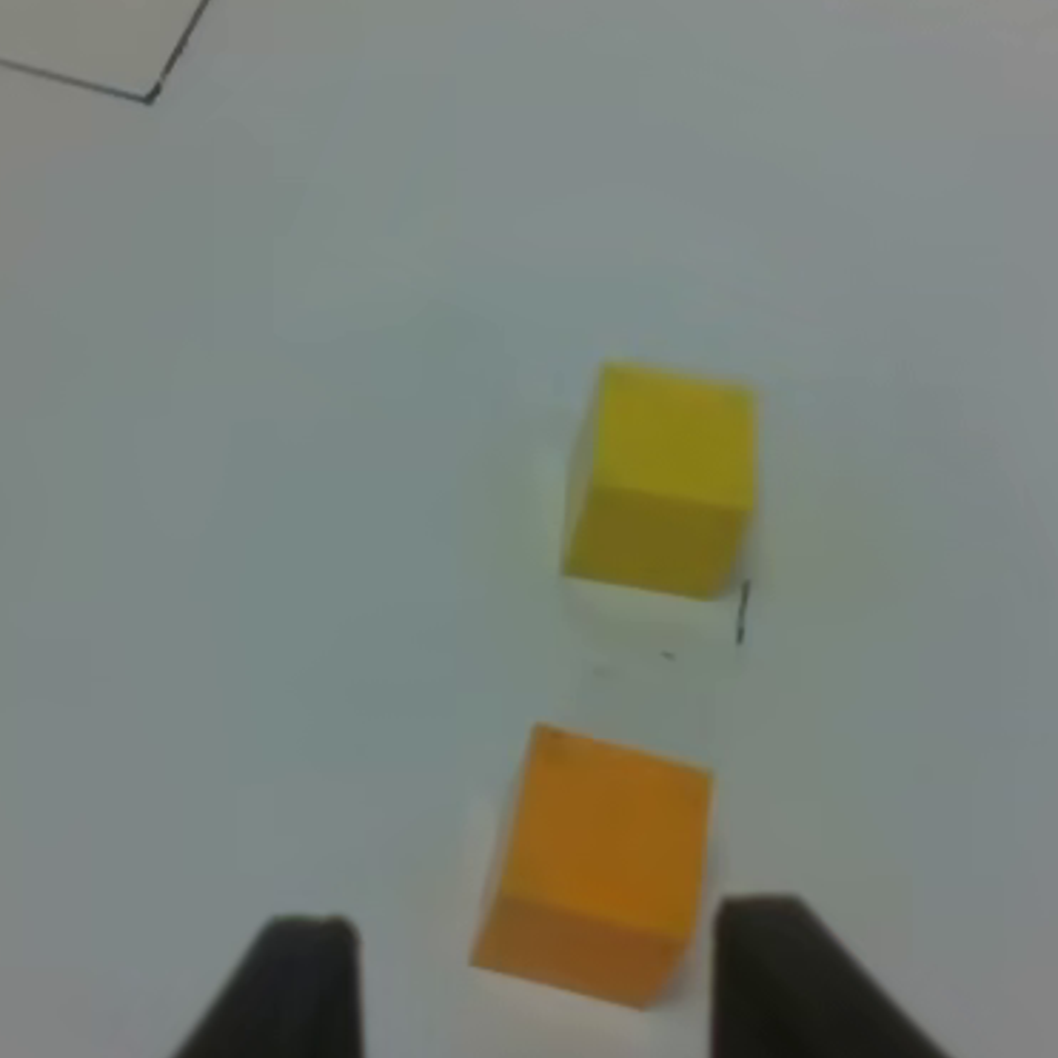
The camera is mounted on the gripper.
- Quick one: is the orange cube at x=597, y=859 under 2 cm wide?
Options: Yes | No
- No
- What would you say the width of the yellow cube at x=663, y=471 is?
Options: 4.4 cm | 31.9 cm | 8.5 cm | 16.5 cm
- 4.4 cm
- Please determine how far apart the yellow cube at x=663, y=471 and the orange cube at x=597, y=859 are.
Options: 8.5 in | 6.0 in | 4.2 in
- 4.2 in
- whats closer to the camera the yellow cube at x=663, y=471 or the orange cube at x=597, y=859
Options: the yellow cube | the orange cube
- the orange cube
